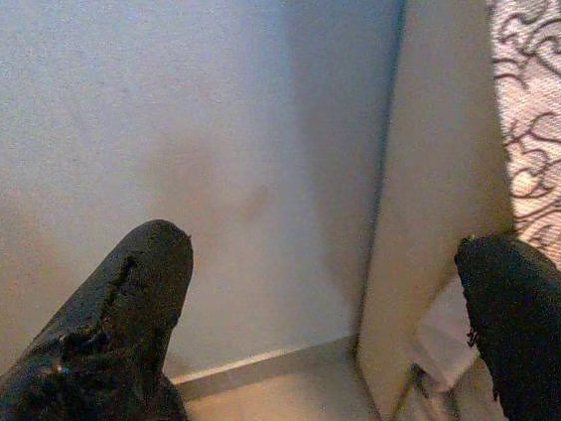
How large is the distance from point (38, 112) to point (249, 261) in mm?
288

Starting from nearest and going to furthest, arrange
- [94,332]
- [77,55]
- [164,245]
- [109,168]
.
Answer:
[94,332]
[164,245]
[77,55]
[109,168]

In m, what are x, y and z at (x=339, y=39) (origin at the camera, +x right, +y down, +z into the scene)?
(0.048, -0.139, 0.325)

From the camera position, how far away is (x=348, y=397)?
79.7cm

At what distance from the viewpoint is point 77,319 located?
2.56 inches

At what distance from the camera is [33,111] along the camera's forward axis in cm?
31.3

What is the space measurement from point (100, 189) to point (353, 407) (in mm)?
655

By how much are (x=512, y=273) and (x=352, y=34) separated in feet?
0.958

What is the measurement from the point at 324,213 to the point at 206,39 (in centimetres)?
25.4

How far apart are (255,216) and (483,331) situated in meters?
0.380

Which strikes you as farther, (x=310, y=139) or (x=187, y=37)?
(x=310, y=139)

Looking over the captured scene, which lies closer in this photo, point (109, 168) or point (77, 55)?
point (77, 55)

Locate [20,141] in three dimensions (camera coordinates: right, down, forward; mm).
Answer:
(-208, -55, 328)

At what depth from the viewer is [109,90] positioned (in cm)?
31.6

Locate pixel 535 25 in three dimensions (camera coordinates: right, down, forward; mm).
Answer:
(90, -66, 138)

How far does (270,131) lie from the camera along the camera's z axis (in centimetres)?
37.8

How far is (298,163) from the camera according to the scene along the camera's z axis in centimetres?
41.6

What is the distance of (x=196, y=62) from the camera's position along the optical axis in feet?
1.031

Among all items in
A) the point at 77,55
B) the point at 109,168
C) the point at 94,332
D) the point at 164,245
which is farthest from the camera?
the point at 109,168

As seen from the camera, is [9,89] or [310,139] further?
[310,139]

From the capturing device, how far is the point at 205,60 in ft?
1.032

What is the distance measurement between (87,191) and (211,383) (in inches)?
20.75

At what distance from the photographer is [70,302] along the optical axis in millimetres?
70
